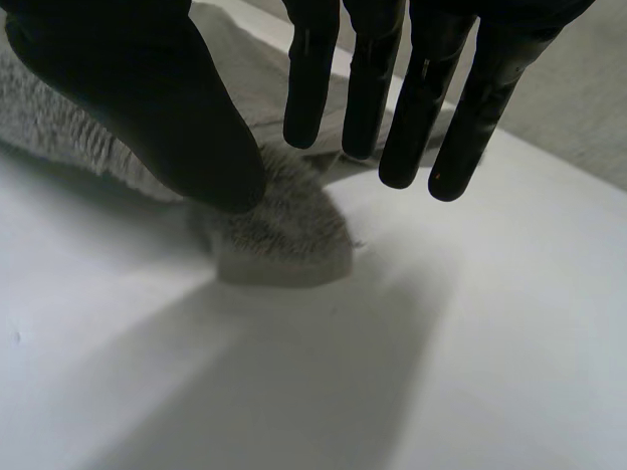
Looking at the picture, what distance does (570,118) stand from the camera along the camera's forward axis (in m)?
0.56

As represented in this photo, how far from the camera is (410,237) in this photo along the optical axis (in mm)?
237

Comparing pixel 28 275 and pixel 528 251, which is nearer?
pixel 28 275

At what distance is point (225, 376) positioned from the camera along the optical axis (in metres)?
0.13

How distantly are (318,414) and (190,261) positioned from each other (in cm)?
7.6

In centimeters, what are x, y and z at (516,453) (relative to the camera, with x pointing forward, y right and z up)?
(14.5, 7.5, -8.0)

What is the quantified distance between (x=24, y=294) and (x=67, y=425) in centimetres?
4.7

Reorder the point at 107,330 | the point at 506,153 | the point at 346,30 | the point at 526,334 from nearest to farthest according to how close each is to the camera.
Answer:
the point at 107,330
the point at 526,334
the point at 506,153
the point at 346,30

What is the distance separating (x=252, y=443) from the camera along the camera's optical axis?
11.5 centimetres

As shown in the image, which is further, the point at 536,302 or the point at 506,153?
the point at 506,153

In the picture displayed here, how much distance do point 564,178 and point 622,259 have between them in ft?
0.61

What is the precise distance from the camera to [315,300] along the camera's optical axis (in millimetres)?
167

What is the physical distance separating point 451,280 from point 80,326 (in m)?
0.17

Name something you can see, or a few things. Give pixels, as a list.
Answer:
- towel (282, 237)

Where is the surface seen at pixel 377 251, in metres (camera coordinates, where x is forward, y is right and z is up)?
(0.213, 0.034, -0.009)

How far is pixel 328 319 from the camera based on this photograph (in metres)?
0.16

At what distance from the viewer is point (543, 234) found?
312 millimetres

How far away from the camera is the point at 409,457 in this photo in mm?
129
